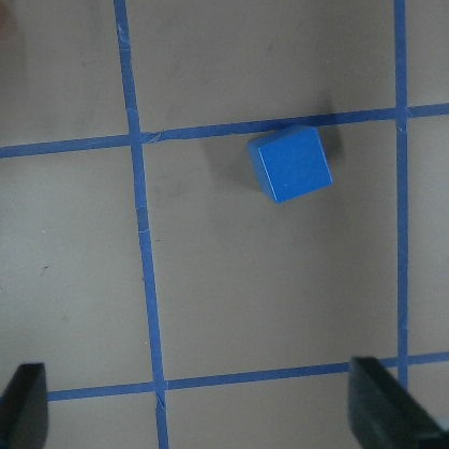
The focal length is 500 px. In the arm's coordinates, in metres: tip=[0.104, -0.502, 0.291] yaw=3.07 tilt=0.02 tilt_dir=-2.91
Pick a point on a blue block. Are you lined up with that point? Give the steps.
Blue block: pixel (289, 160)
Going straight down, the gripper lands at: (165, 221)
Offset right in the picture: about 0.098 m
Offset up in the picture: about 0.055 m
Picture right, in the arm's axes = (cos(yaw), sin(yaw)) = (cos(3.07), sin(3.07)) = (-0.997, 0.072)
Picture up, in the arm's axes = (-sin(yaw), cos(yaw)) = (-0.072, -0.997)
Move = offset right * picture right + offset up * picture up = 0.098 * (-0.997, 0.072) + 0.055 * (-0.072, -0.997) = (-0.102, -0.048) m
New position = tip + move = (0.104, -0.502) + (-0.102, -0.048) = (0.002, -0.550) m
Length of the move = sqrt((-0.102)^2 + (-0.048)^2) = 0.113 m
Lined up (within 0.02 m)? 0.113 >= 0.02, so no
